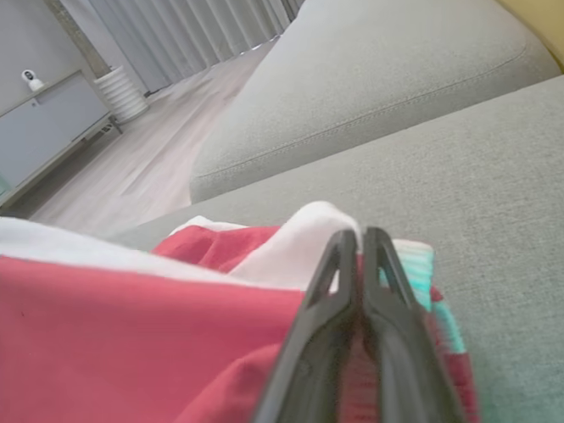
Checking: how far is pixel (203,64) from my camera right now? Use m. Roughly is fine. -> 4.0 m
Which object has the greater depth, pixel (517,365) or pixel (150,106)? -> pixel (150,106)
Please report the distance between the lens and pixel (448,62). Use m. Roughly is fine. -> 0.5 m
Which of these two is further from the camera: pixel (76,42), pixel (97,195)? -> pixel (76,42)
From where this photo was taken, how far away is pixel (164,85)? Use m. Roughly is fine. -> 4.2 m
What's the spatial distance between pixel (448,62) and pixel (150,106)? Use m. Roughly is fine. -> 3.4 m
